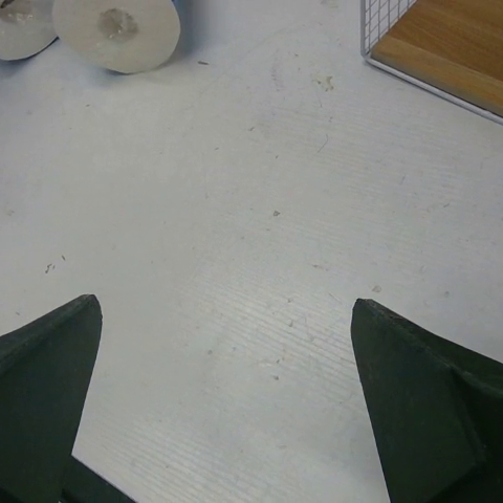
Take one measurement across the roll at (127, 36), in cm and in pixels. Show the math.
True span ≈ 10.9 cm
Opposite edges: (59, 36), (179, 36)
Apparent span = 179 − 59 = 120 px
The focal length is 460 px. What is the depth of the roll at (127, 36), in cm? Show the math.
Distance = focal length × true span / apparent span = 460 × 10.9 / 120 = 41.8 cm
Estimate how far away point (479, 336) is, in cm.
27.6
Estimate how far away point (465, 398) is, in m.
0.078
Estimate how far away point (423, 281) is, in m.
0.298
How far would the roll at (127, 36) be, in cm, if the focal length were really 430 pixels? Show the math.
Distance = focal length × true span / apparent span = 430 × 10.9 / 120 = 39.1 cm
